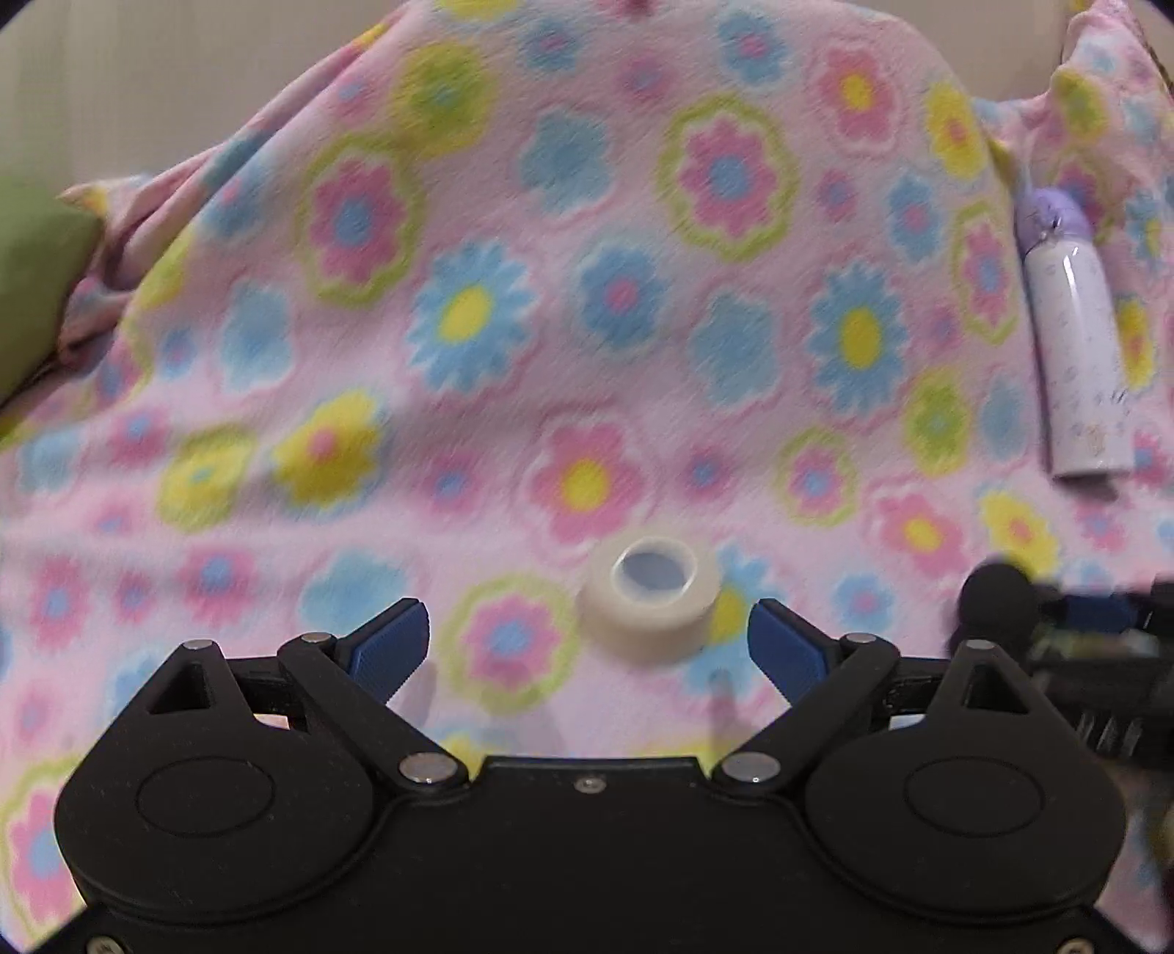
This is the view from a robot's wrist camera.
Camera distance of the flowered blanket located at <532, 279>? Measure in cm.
That's 22.9 cm.
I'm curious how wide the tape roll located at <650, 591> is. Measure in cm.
The tape roll located at <650, 591>: about 4.4 cm.
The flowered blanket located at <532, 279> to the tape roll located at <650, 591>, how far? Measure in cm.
That's roughly 14.2 cm.
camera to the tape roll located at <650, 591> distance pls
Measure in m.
Depth: 0.179 m.
